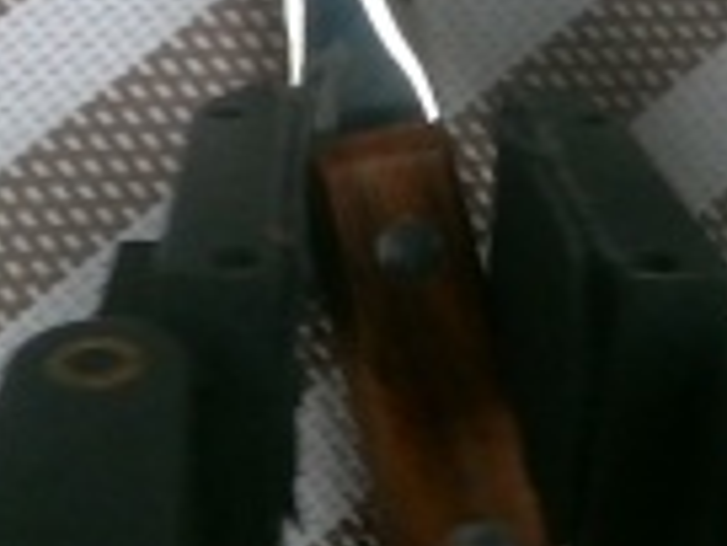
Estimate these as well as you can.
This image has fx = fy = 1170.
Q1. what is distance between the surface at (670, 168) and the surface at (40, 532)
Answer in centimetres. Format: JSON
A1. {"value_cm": 7.9}

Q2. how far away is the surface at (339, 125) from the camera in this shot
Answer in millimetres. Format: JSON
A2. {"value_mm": 96}

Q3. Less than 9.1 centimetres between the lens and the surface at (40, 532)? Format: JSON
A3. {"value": true}

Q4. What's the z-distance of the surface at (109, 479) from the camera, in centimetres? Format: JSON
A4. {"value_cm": 6.0}

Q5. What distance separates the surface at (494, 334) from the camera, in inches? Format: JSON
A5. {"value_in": 3.7}

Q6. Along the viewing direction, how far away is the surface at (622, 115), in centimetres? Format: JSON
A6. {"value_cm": 11.5}

